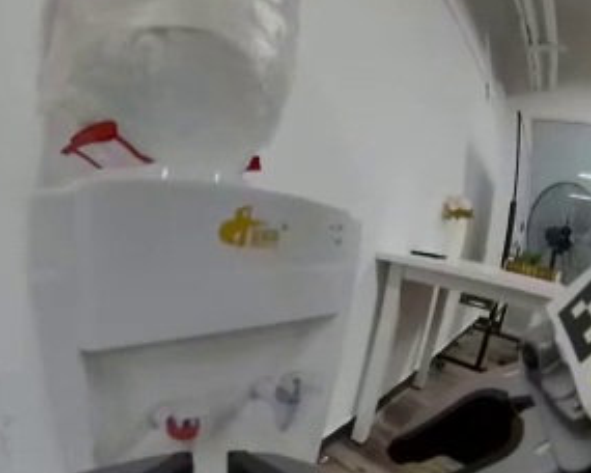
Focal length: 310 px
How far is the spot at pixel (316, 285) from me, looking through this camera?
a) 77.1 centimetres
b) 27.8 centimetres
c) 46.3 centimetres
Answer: b
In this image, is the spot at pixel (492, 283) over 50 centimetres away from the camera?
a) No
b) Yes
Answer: b
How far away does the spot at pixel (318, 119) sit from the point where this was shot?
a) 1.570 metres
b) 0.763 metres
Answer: b
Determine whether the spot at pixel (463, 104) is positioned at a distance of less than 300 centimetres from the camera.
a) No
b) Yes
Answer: b
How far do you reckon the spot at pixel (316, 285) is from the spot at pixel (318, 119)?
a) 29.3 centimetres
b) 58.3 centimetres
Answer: b
